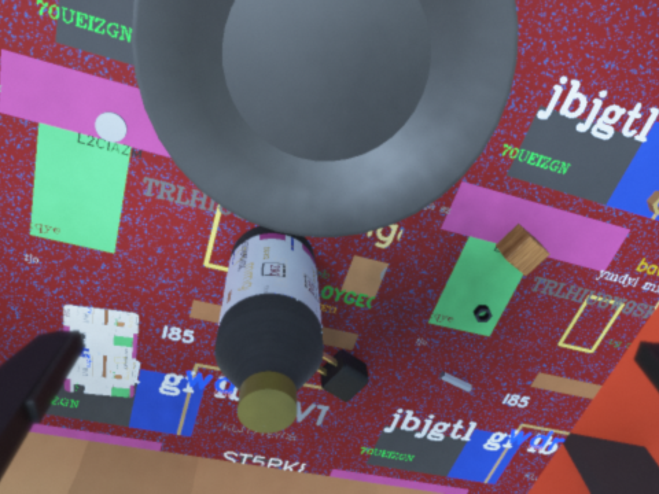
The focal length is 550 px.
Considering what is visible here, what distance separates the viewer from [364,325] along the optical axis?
44.6 centimetres

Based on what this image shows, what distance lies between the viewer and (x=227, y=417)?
48.3cm

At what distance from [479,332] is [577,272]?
9.1cm

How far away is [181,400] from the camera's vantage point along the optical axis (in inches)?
18.50

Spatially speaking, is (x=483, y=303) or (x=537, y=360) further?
(x=537, y=360)

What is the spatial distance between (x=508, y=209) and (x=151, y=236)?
25.9 cm

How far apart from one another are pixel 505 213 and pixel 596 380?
0.664ft

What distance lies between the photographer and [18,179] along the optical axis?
1.210ft

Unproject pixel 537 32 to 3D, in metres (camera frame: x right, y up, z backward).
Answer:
(0.131, 0.135, -0.347)

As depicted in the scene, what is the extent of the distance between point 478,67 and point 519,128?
2.37 inches

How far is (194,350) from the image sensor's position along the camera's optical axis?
0.446 metres

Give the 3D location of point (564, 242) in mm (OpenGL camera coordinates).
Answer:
(181, 4, -422)

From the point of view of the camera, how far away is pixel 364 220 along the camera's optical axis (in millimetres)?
378

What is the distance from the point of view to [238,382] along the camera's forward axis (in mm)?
297

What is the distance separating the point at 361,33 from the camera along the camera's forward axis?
1.103ft

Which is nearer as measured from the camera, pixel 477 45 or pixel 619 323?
pixel 477 45
